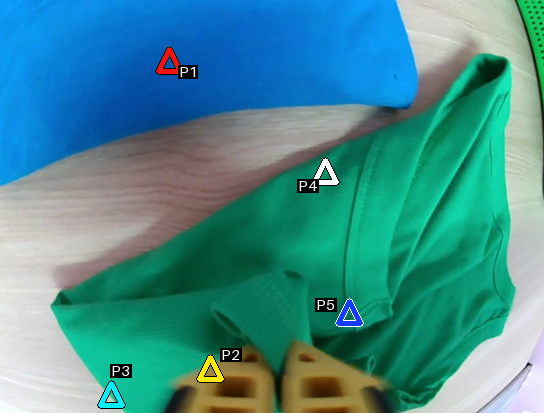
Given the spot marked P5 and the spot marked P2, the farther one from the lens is the spot marked P5.
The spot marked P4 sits 125 mm from the camera.
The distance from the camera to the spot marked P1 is 89 mm.
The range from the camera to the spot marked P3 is 113 mm.
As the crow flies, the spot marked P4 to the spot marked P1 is 81 mm.
